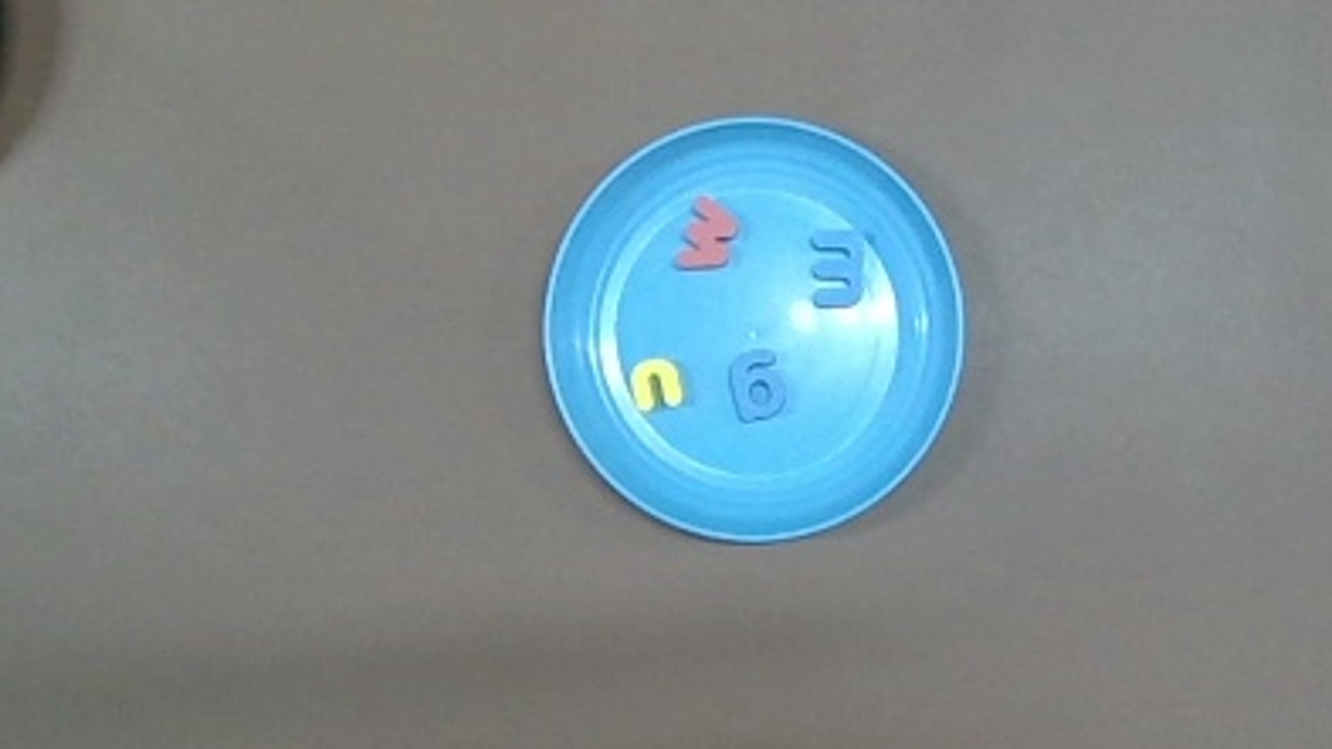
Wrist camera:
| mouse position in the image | no mouse visible |
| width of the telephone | not in this picture |
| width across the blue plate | 20.0 centimeters |
